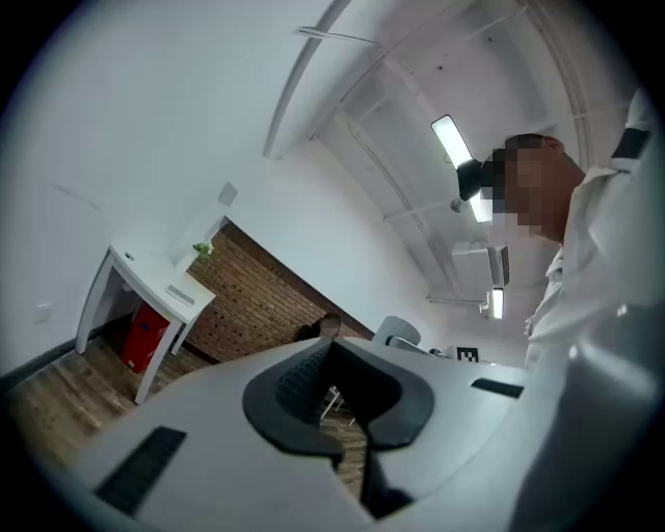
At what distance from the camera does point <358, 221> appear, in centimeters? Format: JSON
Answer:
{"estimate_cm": 220}
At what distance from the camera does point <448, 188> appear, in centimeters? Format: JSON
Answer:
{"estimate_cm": 161}
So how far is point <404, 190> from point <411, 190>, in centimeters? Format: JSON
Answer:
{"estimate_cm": 10}
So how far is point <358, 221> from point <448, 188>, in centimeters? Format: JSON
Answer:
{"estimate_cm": 129}
